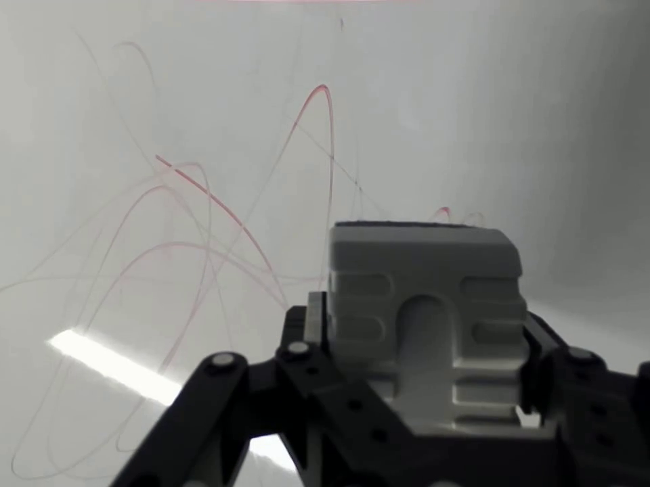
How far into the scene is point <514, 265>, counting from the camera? Approximately 13.0 centimeters.
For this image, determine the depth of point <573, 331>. Approximately 26.5 centimeters.
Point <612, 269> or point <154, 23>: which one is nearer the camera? Point <612, 269>.
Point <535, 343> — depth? Approximately 13.3 centimeters.
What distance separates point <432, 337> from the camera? Approximately 12.9 centimeters.
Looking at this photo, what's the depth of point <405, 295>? Approximately 12.9 centimeters.
